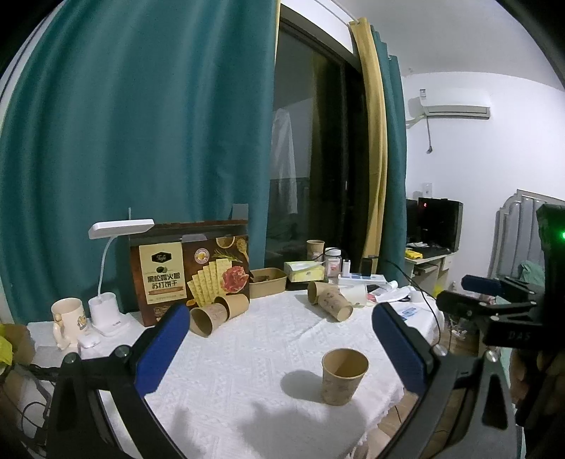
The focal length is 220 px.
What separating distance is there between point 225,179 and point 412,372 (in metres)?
0.691

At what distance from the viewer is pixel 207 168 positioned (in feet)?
2.141

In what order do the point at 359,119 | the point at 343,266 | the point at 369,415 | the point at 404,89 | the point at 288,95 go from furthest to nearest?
1. the point at 404,89
2. the point at 359,119
3. the point at 288,95
4. the point at 343,266
5. the point at 369,415

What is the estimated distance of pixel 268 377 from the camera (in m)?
0.355

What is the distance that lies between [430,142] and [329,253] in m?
2.000

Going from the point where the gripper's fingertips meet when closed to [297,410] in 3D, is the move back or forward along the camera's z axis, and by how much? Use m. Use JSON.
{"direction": "forward", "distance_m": 0.143}

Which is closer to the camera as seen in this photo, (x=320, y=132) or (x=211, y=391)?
(x=211, y=391)

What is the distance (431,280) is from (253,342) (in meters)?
1.656

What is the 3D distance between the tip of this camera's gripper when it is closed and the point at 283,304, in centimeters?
55.8

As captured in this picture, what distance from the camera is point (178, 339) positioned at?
0.095m

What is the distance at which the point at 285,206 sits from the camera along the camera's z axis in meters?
1.608

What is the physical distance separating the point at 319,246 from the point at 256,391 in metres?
0.651

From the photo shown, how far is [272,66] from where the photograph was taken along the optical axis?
57.6cm

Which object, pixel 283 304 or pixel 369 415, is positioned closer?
pixel 369 415

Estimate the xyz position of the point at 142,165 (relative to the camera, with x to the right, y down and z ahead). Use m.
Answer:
(-0.380, -0.209, 0.491)

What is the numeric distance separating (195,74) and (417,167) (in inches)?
89.54

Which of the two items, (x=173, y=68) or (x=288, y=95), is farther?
(x=288, y=95)

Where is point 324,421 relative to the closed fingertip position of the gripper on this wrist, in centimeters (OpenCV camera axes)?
(7.0, 24.8, 11.7)

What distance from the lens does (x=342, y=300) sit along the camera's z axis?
1.841ft

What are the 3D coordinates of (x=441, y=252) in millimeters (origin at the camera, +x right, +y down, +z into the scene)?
(1316, 102, 1414)

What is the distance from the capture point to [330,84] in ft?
4.106

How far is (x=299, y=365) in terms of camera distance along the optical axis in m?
0.389

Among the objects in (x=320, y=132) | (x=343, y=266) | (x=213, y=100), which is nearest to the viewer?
(x=213, y=100)

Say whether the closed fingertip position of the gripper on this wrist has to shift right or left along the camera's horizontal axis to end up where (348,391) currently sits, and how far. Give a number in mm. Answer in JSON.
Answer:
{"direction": "right", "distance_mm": 107}

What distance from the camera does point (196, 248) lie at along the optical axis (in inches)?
20.98

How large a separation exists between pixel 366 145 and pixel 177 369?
4.728 ft

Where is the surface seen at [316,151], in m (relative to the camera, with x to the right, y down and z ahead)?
(0.268, -0.645, 1.474)
